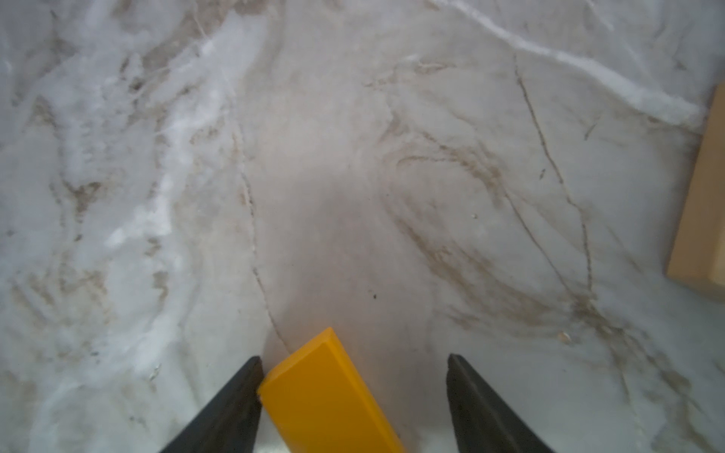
Need depth of pixel (439, 50) from the camera. (in metres) 0.111 m
what depth is pixel (76, 311) at
(in metres) 0.095 m
Estimate the camera's range to pixel (634, 376). (in metres) 0.103 m
So how far away from us is pixel (187, 355) in this picture in metres? 0.096 m
Measure how far pixel (595, 390) and pixel (173, 302) are from each other. (in metres) 0.170 m
Estimate depth: pixel (405, 70). (in metres) 0.110 m
